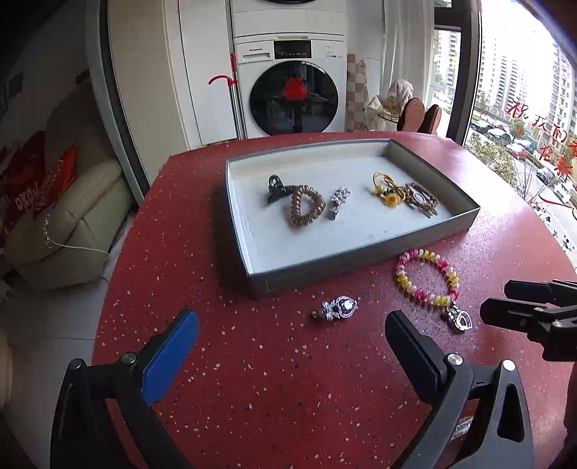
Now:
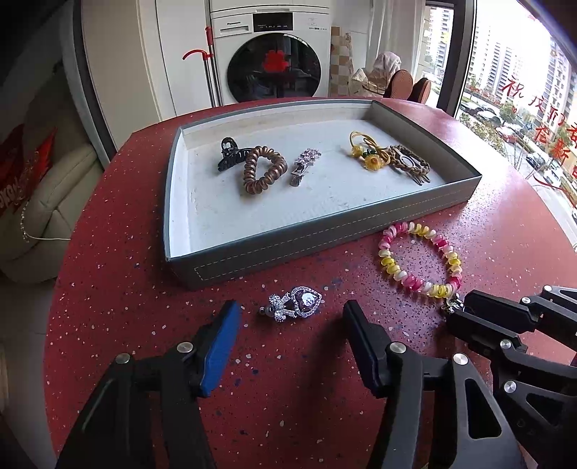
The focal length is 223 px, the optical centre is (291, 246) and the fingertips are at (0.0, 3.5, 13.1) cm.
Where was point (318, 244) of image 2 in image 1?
[352, 266]
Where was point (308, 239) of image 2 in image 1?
[345, 263]
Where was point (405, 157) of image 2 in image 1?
[417, 193]
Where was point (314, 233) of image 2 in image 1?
[349, 259]
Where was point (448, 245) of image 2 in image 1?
[449, 266]
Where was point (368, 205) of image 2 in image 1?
[390, 238]
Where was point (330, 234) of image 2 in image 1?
[361, 259]
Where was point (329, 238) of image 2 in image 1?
[360, 262]
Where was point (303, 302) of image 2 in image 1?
[344, 307]
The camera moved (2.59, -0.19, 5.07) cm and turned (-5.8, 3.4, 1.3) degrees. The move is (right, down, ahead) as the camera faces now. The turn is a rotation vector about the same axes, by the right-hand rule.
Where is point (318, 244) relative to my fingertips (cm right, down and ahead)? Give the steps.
Match in image 1: (352, 266)
Lens distortion: too large to triangulate
Depth ≈ 14.2 cm
Right of the camera = (x - centre x) * depth / focal length = (318 - 291) * 14.2 / 223 = 1.7 cm
Down from the camera = (y - centre y) * depth / focal length = (244 - 246) * 14.2 / 223 = -0.1 cm
Offset = (right, down, depth) - fingertips = (1.7, -0.1, 14.2) - (0.0, 3.5, 13.1) = (1.7, -3.6, 1.1) cm
Would the fingertips close on that exact spot? no
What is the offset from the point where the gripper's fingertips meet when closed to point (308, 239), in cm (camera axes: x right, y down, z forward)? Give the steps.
Match in image 1: (345, 263)
Lens distortion: too large to triangulate
Depth ≈ 13.2 cm
Right of the camera = (x - centre x) * depth / focal length = (308 - 291) * 13.2 / 223 = 1.0 cm
Down from the camera = (y - centre y) * depth / focal length = (239 - 246) * 13.2 / 223 = -0.4 cm
Offset = (right, down, depth) - fingertips = (1.0, -0.4, 13.2) - (0.0, 3.5, 13.1) = (1.0, -3.9, 0.1) cm
Would the fingertips close on that exact spot? no
